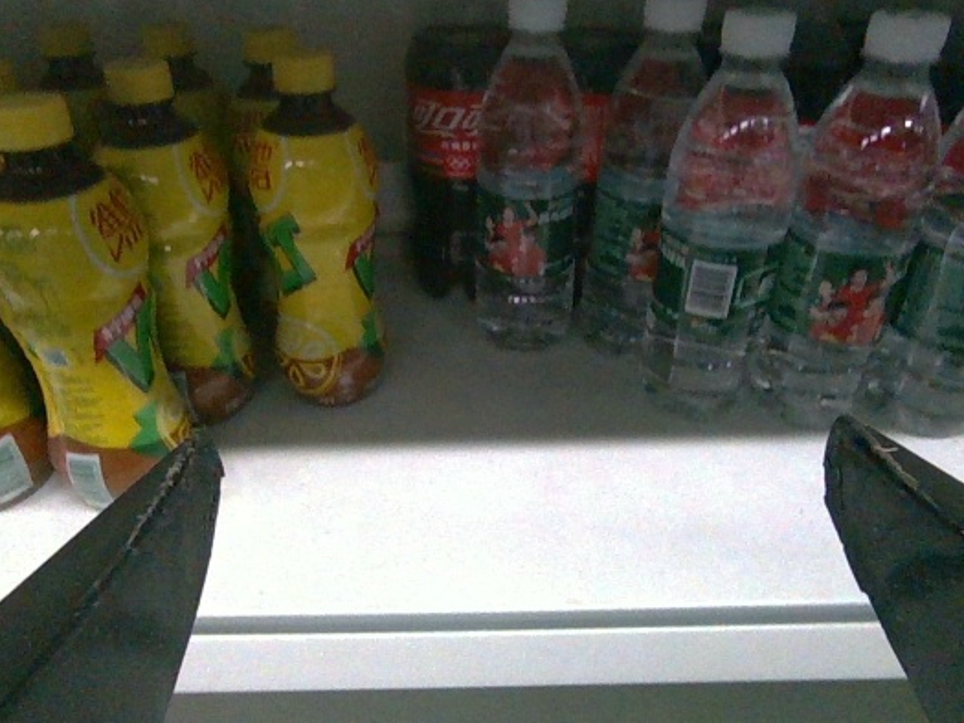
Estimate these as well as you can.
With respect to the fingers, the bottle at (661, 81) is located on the right.
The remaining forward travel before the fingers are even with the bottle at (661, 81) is 33.7 centimetres.
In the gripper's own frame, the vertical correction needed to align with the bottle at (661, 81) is 3.0 centimetres down.
